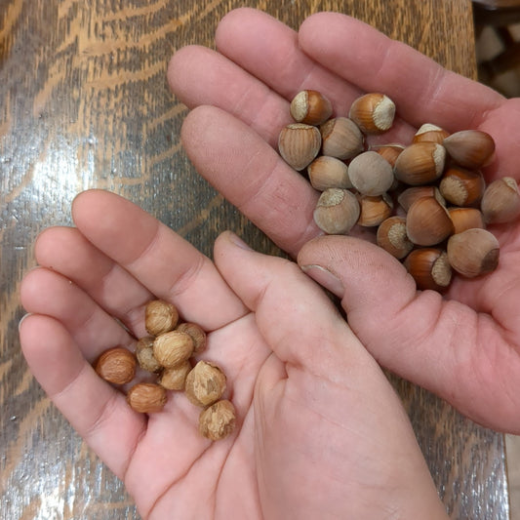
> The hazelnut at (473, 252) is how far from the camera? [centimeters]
30.5 cm
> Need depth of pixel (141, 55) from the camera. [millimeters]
378 mm
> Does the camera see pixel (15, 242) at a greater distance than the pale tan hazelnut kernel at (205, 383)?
yes
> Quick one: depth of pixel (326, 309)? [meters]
0.294 m
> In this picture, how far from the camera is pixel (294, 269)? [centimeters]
30.6 cm
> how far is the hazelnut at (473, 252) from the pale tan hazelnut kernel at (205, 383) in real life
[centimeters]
11.3 cm
